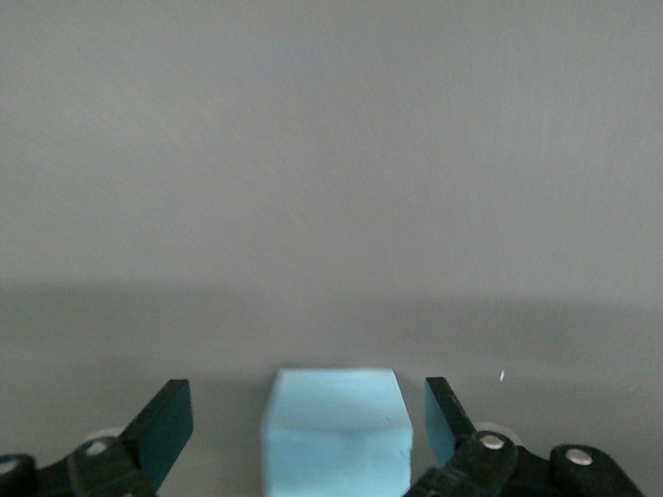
At which pixel can you see the blue block, and how far away, in meters?

[338, 430], 0.167 m

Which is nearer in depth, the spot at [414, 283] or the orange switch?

No orange switch in view, so I can't say.

